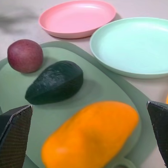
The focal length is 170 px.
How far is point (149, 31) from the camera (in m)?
0.355
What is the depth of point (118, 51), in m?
0.329
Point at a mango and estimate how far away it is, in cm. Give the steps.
Position in the image: (89, 138)
Edge pixels: (71, 117), (109, 161)
Apparent size = sqrt((109 - 71)^2 + (161 - 117)^2) = 58 px
Actual size ≈ 5.7 cm
Depth = focal length * actual size / apparent size = 170 * 5.7 / 58 = 16.7 cm
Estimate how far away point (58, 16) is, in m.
0.470
